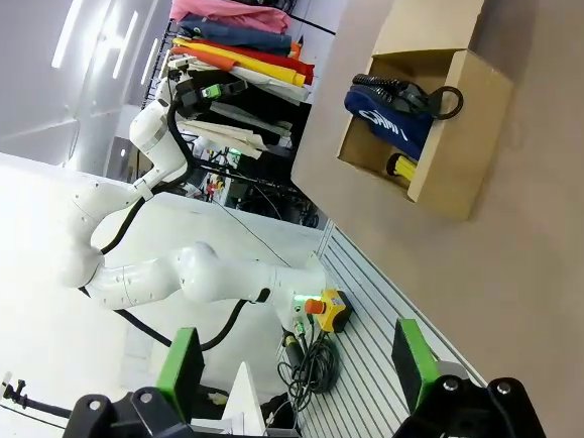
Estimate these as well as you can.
nearer of the point at column 402, row 404 and the point at column 508, row 417: the point at column 508, row 417
nearer of the point at column 222, row 358 and the point at column 59, row 85: the point at column 222, row 358
nearer of the point at column 139, row 366 and the point at column 135, row 285: the point at column 135, row 285
distance from camera to the point at column 453, row 197: 39.0 cm
